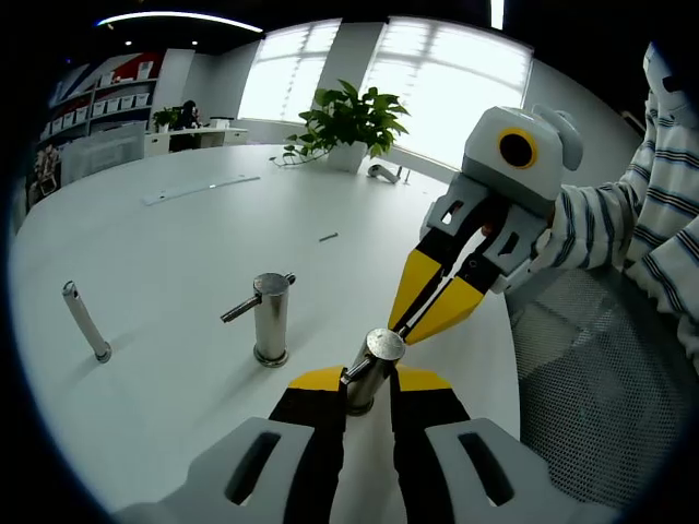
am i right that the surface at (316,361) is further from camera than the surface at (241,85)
No
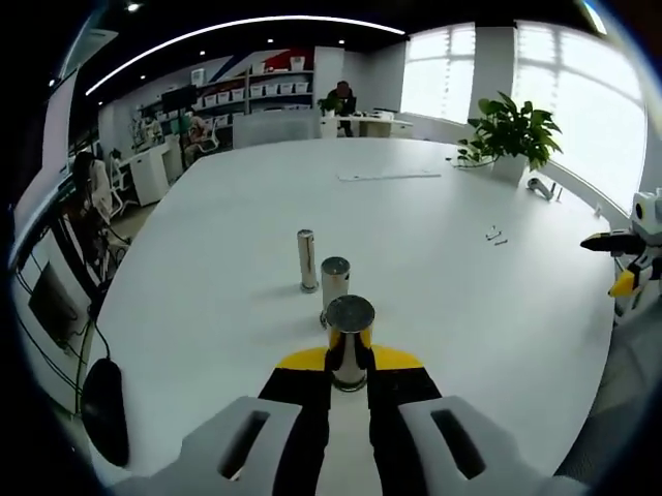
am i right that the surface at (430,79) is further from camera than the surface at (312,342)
Yes
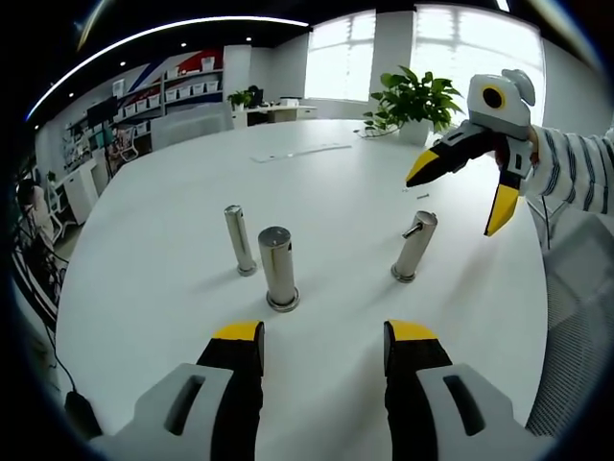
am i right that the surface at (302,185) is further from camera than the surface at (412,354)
Yes
